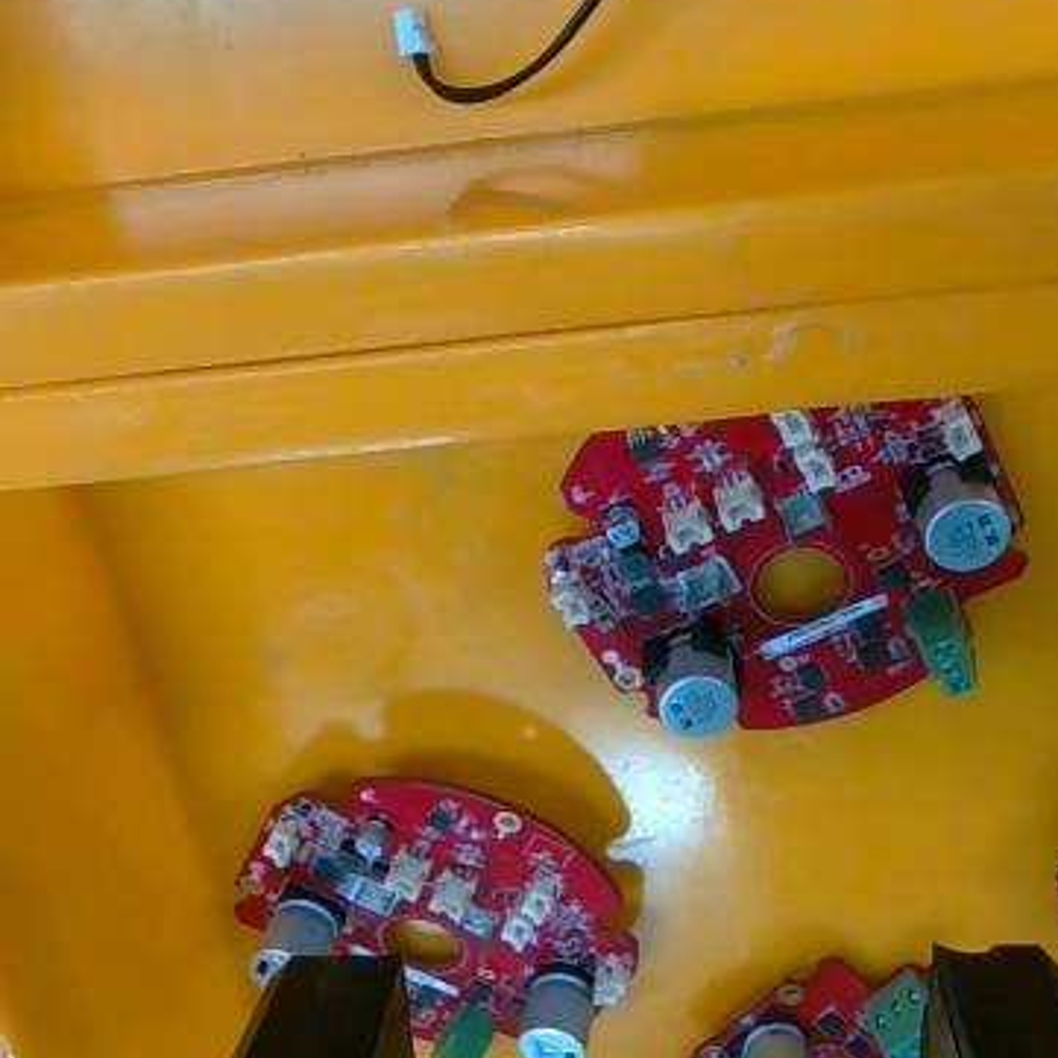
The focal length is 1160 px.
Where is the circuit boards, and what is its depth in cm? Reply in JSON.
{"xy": [786, 567], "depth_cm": 23.6}
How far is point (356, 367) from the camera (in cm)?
16.0
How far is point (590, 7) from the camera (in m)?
0.197
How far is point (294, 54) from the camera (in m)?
0.207
